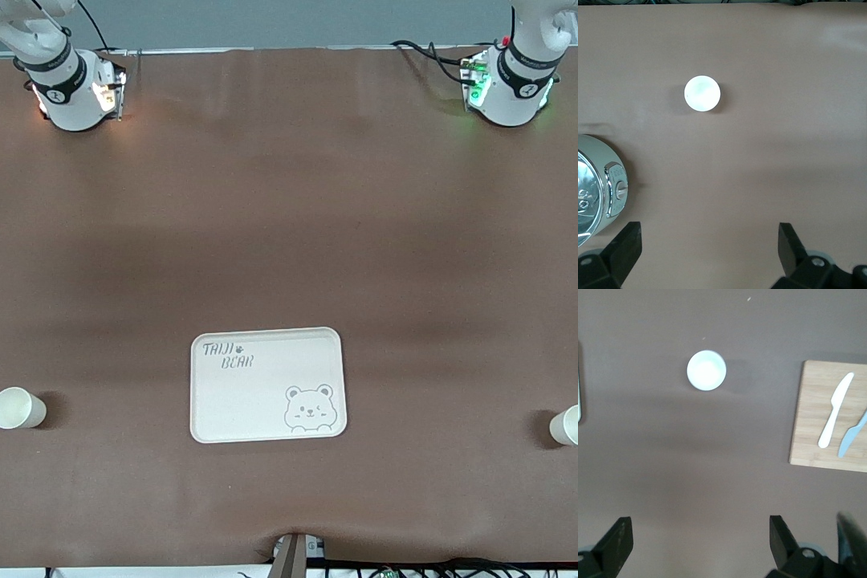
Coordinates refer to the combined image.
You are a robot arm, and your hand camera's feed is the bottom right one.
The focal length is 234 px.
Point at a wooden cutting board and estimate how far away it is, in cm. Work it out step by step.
Pixel: (851, 418)
Opposite edges: (847, 470), (858, 364)
Size in pixels = sqrt((858 - 847)^2 + (470 - 364)^2) = 107 px
Actual size ≈ 23.9 cm
Depth = focal length * actual size / size in pixels = 234 * 23.9 / 107 = 52.3 cm
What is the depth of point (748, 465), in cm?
57.1
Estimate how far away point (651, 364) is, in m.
0.546
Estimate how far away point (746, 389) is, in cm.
53.8
